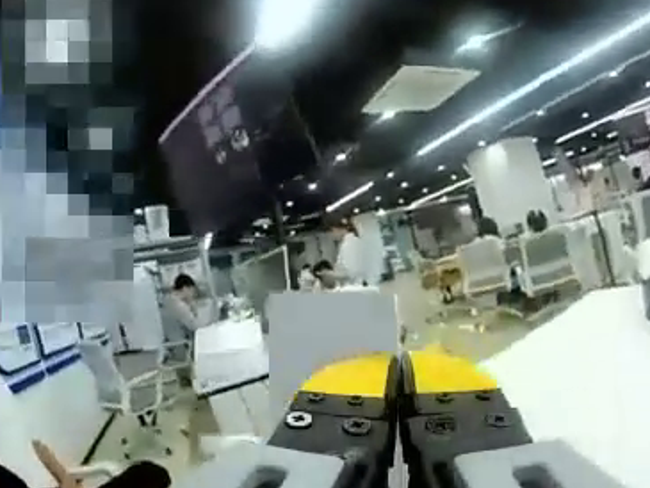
Input: Estimate the camera's range to the spot at pixel (x=634, y=50). A rough figure will do.
Output: 3.1 meters
Input: How much distance separates the camera from the spot at pixel (x=187, y=15)? A rough figure will do.
Output: 2.1 meters
Input: Which one is more distant from the lens: the spot at pixel (x=586, y=353) or the spot at pixel (x=431, y=241)?
Output: The spot at pixel (x=431, y=241)
Input: Given the spot at pixel (x=506, y=70) and the spot at pixel (x=168, y=278), return the one farther from the camera.
Output: The spot at pixel (x=168, y=278)
Input: So how far is the spot at pixel (x=506, y=70) from the spot at pixel (x=187, y=15)? A rough figure will do.
Output: 3.3 meters
